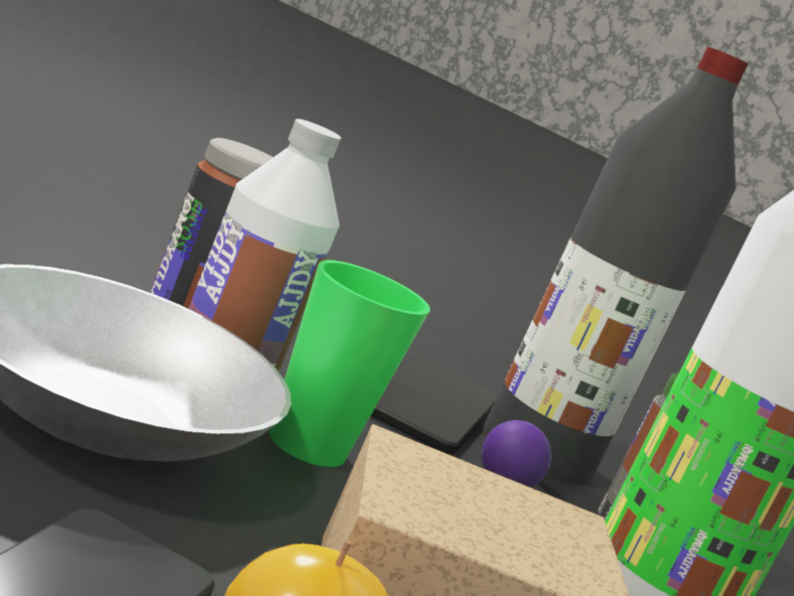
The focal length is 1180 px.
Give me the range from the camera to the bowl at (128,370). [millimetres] About 686 mm
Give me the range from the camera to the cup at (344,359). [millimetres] About 663 mm
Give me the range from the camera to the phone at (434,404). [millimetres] About 850 mm
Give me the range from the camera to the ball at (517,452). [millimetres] About 750 mm
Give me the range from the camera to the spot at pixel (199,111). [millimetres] About 1670 mm
